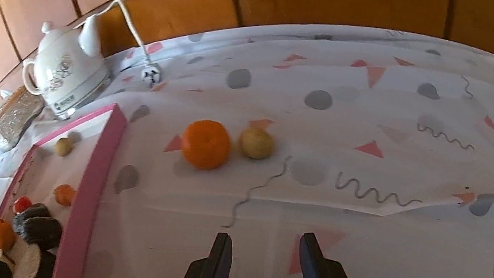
Let me check the distance from the tan fruit at [255, 144] to the patterned cloth at [434, 163]. Report lengths in centimetres. 16
Width across the tan fruit at [255, 144], please. Report lengths in centimetres. 3
Tell me: the white kettle at [70, 71] or the tan fruit at [255, 144], which is nearer the camera? tan fruit
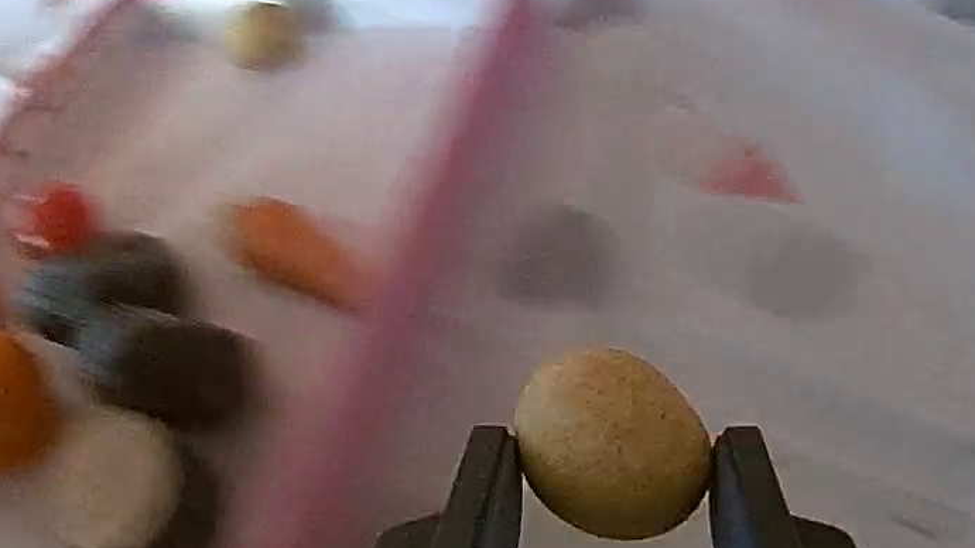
Let me check the distance from the small tan round fruit at [612, 441] to the carrot at [274, 236]. Report lengths in centimetres. 14
Tell me: the small tan round fruit at [612, 441] or the tomato at [54, 218], which is nearer the camera? small tan round fruit
